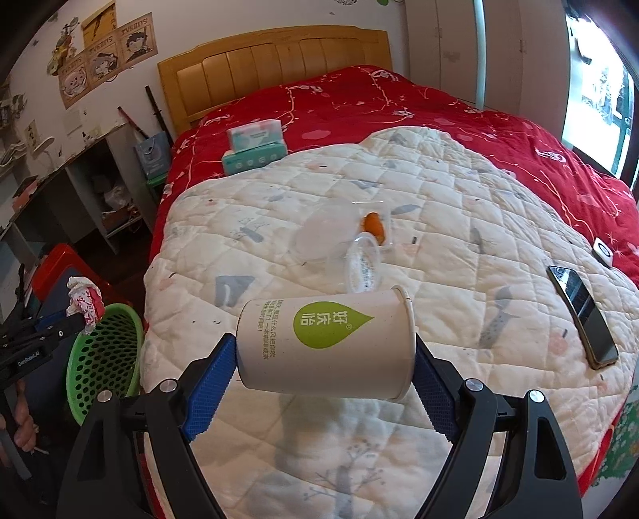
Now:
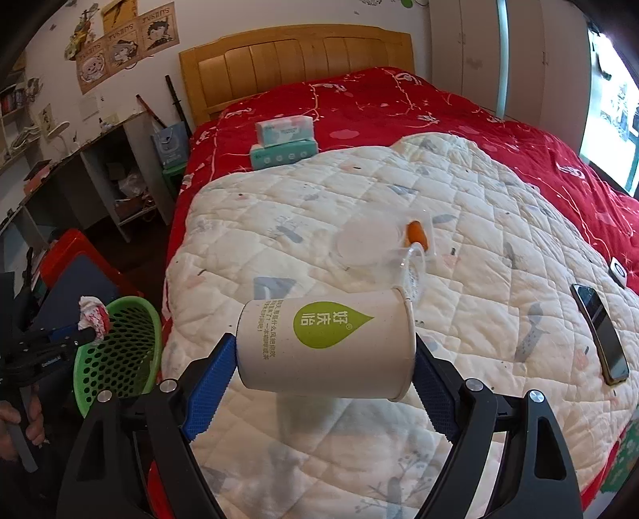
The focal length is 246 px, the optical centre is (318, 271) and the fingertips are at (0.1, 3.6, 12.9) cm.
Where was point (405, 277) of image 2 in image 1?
[352, 266]
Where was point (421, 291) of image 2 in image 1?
[378, 281]
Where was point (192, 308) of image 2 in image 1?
[163, 308]
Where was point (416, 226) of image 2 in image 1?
[373, 218]
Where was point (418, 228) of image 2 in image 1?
[375, 219]
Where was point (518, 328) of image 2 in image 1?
[484, 313]
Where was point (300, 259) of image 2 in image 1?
[260, 257]
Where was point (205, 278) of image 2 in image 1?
[174, 280]
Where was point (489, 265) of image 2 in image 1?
[453, 251]
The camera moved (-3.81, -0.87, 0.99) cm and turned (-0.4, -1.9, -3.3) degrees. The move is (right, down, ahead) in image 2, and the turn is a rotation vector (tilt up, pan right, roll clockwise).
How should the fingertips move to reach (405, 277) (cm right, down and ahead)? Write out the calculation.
Same point in image 1: (352, 266)
Lens distortion: too large to triangulate
Estimated depth ~ 23.3 cm
Right of the camera ~ 8.5 cm
Down from the camera ~ 0.5 cm
From the fingertips = (right, down, depth) - fingertips = (8.5, 0.5, 23.3) - (0.1, 3.6, 12.9) = (8.4, -3.1, 10.4) cm
Between the fingers? no
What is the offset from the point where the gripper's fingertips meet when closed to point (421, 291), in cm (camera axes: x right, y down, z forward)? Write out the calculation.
Same point in image 1: (378, 281)
Lens distortion: too large to triangulate
Estimated depth ~ 24.6 cm
Right of the camera ~ 11.0 cm
Down from the camera ~ 2.1 cm
From the fingertips = (right, down, depth) - fingertips = (11.0, 2.1, 24.6) - (0.1, 3.6, 12.9) = (10.9, -1.5, 11.7) cm
Between the fingers? no
